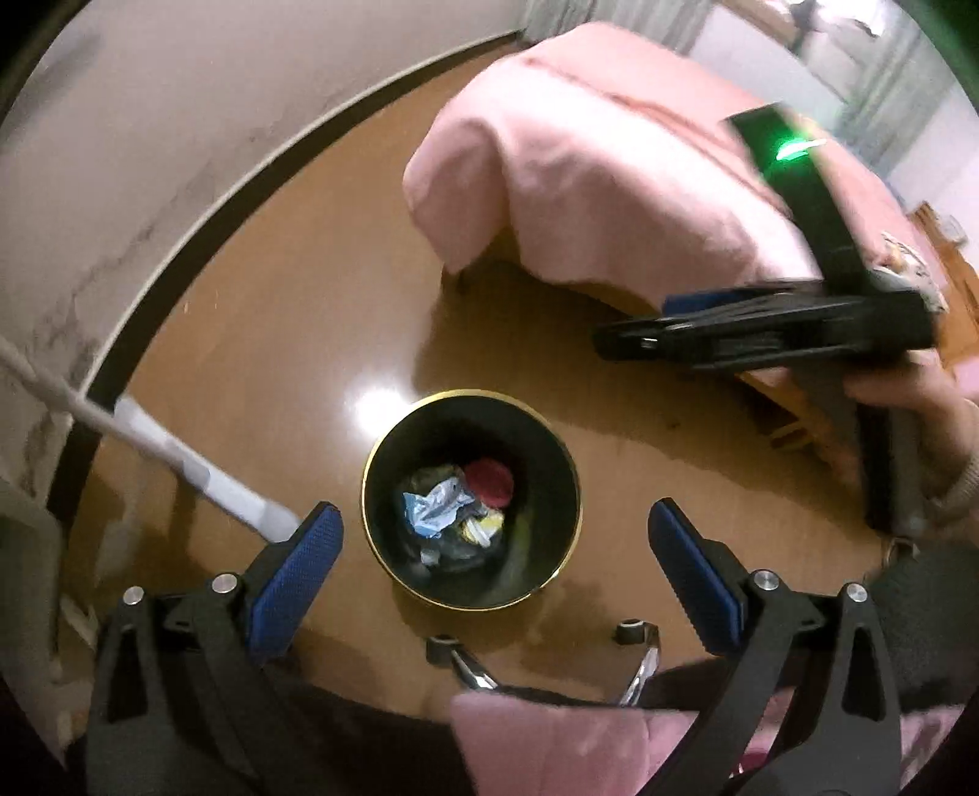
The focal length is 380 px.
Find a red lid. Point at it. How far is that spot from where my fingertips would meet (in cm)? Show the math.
Where the fingertips would meet: pixel (489, 495), depth ≈ 13.1 cm
Red lid: pixel (489, 482), depth ≈ 53.4 cm
Ahead = object depth − fingertip depth = 53.4 − 13.1 = 40.3 cm
Right of the fingertips ≈ 0.0 cm
Down from the fingertips ≈ 8.8 cm
Distance = √(ahead² + right² + down²) = √(40.3² + 0.0² + 8.8²) = 41.2 cm
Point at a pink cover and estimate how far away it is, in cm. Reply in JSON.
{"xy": [587, 172], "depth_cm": 34.2}
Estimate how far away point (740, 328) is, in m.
0.099
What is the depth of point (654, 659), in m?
0.488
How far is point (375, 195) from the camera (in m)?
0.784
